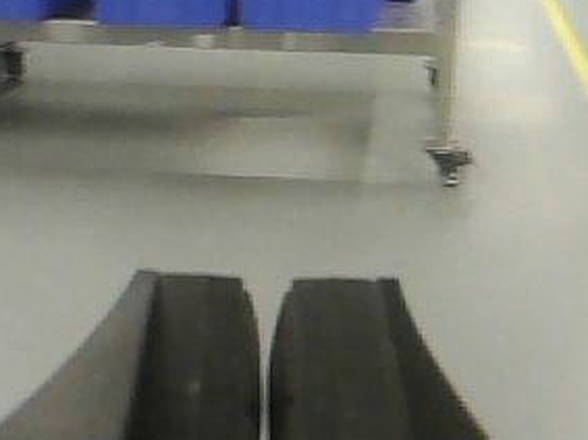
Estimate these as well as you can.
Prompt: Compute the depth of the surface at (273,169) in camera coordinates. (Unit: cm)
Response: 257

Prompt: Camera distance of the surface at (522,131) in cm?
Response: 278

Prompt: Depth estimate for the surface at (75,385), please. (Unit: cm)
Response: 9

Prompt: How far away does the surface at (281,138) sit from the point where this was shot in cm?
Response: 272

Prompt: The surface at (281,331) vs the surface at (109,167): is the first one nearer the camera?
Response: Yep

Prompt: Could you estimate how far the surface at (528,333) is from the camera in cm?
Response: 192

